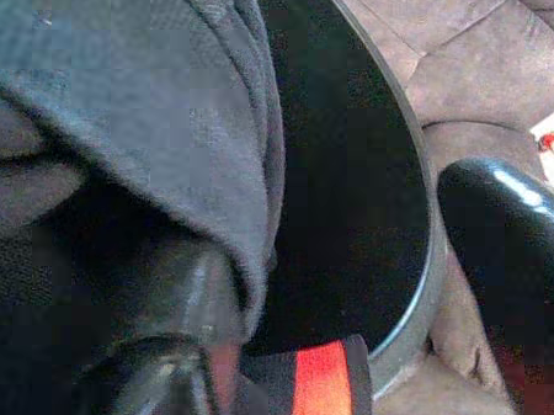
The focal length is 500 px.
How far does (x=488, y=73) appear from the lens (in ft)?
2.957

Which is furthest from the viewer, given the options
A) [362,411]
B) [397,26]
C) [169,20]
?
[397,26]

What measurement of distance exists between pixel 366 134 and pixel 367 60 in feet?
0.153

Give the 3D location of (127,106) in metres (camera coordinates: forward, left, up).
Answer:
(0.064, 0.019, 0.013)

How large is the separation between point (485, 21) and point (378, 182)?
0.710 m

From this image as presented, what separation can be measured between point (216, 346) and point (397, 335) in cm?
15.7

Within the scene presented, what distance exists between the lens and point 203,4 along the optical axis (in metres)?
0.089

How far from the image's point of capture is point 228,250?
0.237 feet

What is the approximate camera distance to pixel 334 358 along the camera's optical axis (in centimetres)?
12.7

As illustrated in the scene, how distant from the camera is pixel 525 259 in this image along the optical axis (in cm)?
7.4

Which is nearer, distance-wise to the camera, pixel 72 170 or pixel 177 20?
pixel 72 170

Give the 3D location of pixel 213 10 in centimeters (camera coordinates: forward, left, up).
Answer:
(9.1, 1.2, 3.6)

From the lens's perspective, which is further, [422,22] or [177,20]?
[422,22]

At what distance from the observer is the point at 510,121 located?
0.962 metres

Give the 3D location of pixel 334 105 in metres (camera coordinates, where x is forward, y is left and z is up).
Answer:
(0.331, -0.038, 0.068)

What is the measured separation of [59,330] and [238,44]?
0.066 metres

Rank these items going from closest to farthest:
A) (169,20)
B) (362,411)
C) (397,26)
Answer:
(169,20) < (362,411) < (397,26)

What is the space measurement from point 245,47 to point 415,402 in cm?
76.2

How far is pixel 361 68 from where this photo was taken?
31.9 cm

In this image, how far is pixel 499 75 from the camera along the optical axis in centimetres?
90.6

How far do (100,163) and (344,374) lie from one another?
88 mm

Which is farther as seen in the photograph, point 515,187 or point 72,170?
point 515,187

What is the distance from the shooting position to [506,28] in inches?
34.52
